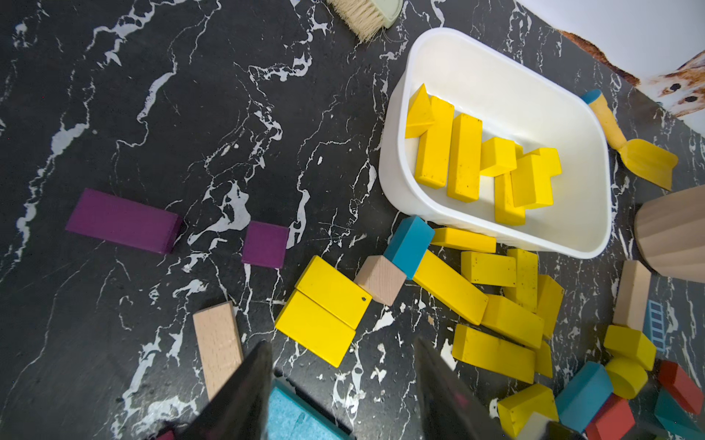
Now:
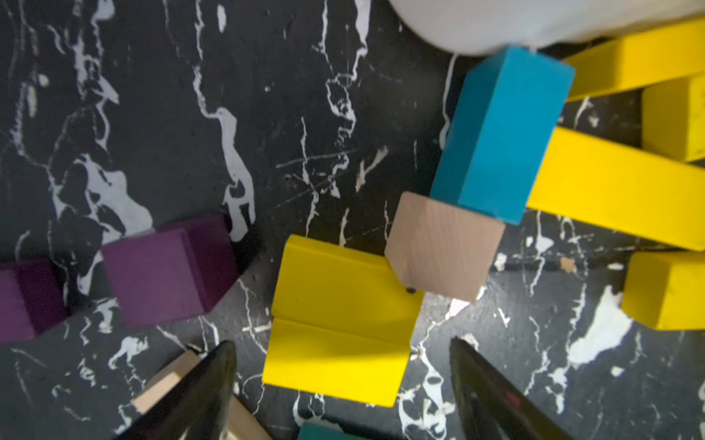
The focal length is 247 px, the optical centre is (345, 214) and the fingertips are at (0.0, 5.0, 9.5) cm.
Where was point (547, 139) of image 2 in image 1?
[424, 252]
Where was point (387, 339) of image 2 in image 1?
[346, 323]
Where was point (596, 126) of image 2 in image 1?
[445, 259]
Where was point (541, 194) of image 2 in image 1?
[420, 273]
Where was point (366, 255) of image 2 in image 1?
[346, 277]
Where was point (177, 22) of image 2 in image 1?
[302, 154]
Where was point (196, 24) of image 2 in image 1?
[309, 158]
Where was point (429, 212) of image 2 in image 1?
[381, 260]
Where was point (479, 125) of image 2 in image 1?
[403, 236]
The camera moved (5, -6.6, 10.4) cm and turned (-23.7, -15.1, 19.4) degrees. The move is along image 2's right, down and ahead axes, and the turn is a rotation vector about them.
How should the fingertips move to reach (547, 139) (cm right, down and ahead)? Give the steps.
Match in image 1: (424, 252)
Lens distortion: small
Without the rotation = (424, 252) rotated by (23.7, 15.1, -19.4) degrees = (501, 100)
Shift in x = 501 − 547 = -46 px
Pixels from centre = 501 − 345 = 156 px
Depth = (focal length × move right − pixels from centre × move ahead) ÷ shift = (247 × 5 − 156 × 10.4) ÷ (-46) = (1235 − 1622.4) ÷ (-46) = -387.4 ÷ (-46) = 8.4 cm
Right of the camera = (x − centre x) × depth ÷ focal length = (547 − 345) × 8.4 ÷ 247 = 6.9 cm
Down from the camera = (y − centre y) × depth ÷ focal length = (139 − 214) × 8.4 ÷ 247 = -2.6 cm
From the fingertips = (right, down, depth) − fingertips = (6.9, -2.6, 8.4) − (0.0, 5.0, 9.5) = (6.9, -7.6, -1.1) cm
Between the fingers? no
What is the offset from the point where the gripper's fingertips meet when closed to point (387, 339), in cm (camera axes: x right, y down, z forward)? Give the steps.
Match in image 1: (346, 323)
Lens distortion: small
Without the rotation = (346, 323) rotated by (23.7, 15.1, -19.4) degrees = (428, 201)
Shift in y = 201 − 339 = -138 px
Pixels from centre = 201 − 214 = -13 px
Depth = (focal length × move down − pixels from centre × move ahead) ÷ shift = (247 × (-6.6) − (-13) × 10.4) ÷ (-138) = (-1630.2 − (-135.2)) ÷ (-138) = -1495 ÷ (-138) = 10.8 cm
Right of the camera ≈ 1.9 cm
Down from the camera ≈ 5.2 cm
From the fingertips = (right, down, depth) − fingertips = (1.9, 5.2, 10.8) − (0.0, 5.0, 9.5) = (1.9, 0.2, 1.3) cm
Between the fingers? maybe
